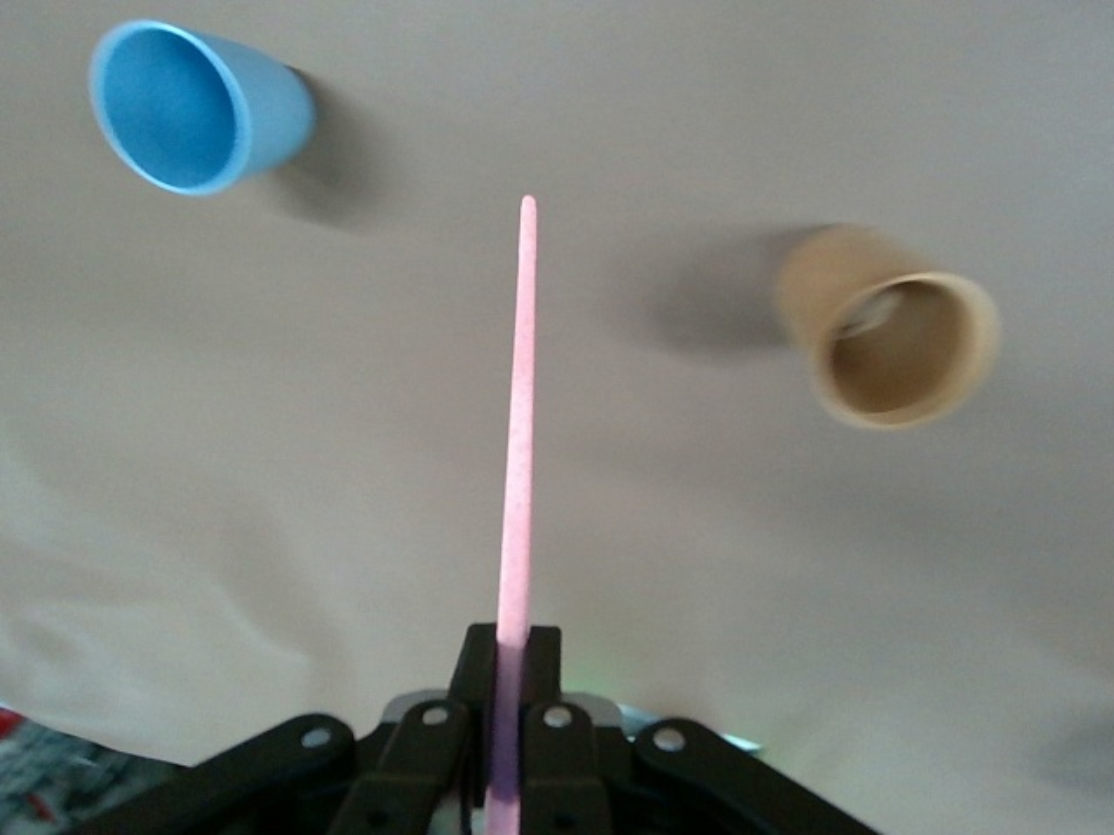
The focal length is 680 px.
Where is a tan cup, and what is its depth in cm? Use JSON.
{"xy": [895, 331], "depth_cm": 39.1}
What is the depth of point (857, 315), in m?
0.41
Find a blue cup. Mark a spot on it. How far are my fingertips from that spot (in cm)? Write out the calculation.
Where the fingertips would meet: pixel (516, 665), depth ≈ 16.4 cm
Blue cup: pixel (195, 108), depth ≈ 39.1 cm
Forward = object depth - fingertip depth = 39.1 - 16.4 = 22.7 cm
Right of the fingertips ≈ -20.4 cm
Down from the fingertips ≈ -24.3 cm
Total distance = √(forward² + right² + down²) = √(22.7² + (-20.4)² + (-24.3)²) = 39.0 cm
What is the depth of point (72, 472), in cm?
57.6
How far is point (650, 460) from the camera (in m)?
0.50
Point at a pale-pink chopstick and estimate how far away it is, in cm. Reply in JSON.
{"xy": [512, 625], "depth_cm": 14.4}
